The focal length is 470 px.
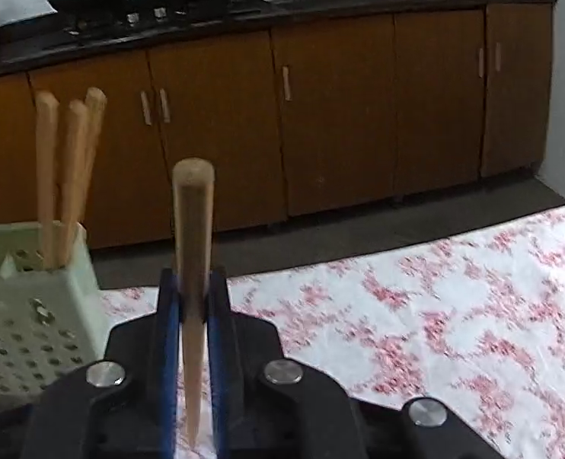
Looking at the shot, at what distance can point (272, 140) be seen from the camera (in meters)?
1.500

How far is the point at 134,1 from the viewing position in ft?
5.141

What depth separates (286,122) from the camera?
1.480 metres

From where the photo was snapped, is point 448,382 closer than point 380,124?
Yes

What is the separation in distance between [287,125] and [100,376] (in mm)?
1457

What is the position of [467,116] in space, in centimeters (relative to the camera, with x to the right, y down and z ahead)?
(70.1, -39.4, 161.5)

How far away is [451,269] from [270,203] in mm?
1179

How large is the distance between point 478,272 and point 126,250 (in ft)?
4.664

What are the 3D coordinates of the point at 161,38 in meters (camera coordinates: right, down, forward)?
(-0.343, -0.559, 1.256)

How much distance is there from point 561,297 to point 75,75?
4.387 feet

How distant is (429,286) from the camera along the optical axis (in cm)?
45.1

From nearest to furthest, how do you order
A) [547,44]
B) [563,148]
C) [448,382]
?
[448,382] < [547,44] < [563,148]

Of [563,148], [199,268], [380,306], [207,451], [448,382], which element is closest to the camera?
[199,268]

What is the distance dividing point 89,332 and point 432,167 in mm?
1593

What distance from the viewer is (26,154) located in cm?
132.7

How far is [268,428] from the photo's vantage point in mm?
75

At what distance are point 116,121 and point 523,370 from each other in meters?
1.311

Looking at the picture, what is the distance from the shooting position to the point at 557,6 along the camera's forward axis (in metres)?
1.462

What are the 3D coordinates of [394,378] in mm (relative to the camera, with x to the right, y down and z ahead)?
(92, 120, 356)

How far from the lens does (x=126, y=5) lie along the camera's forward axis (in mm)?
1523

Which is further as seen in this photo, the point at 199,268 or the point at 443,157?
the point at 443,157

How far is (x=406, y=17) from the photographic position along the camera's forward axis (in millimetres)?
1386

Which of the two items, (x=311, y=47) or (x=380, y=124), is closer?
(x=311, y=47)
